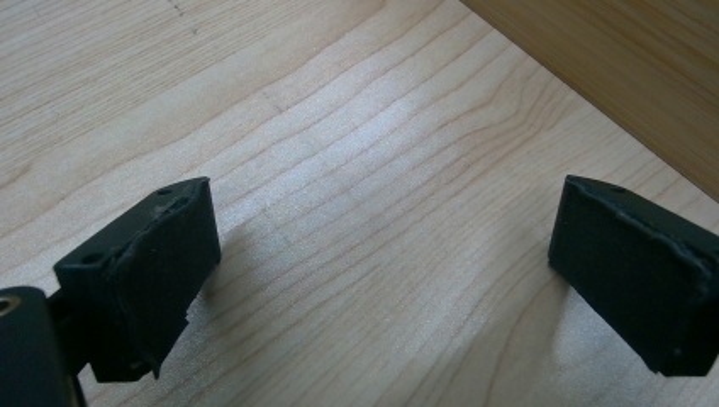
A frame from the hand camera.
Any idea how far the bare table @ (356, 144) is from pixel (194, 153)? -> about 4.8 centimeters
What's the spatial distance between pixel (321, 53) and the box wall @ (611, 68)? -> about 8.8 centimeters
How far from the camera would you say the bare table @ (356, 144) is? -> about 11.0 centimeters
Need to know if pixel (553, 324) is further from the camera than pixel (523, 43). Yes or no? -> no
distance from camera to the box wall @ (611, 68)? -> about 10.5 centimeters
